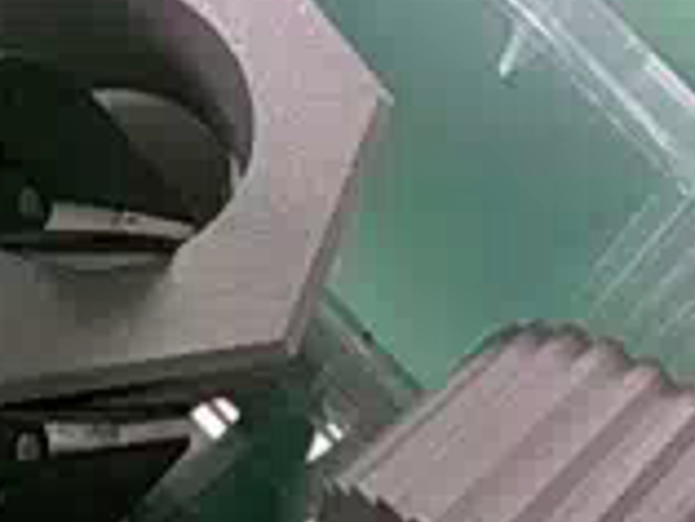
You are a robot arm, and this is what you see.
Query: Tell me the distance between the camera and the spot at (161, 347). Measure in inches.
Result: Close to 5.9 inches.
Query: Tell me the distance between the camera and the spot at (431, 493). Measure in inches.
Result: Close to 6.1 inches.
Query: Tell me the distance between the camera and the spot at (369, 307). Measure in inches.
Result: Close to 10.1 inches.
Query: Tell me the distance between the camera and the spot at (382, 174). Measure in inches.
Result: Close to 8.4 inches.
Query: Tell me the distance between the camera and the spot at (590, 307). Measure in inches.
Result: Close to 7.0 inches.
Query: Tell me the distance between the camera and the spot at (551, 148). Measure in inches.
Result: Close to 6.4 inches.
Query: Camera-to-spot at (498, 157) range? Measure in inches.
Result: 6.9 inches or so.
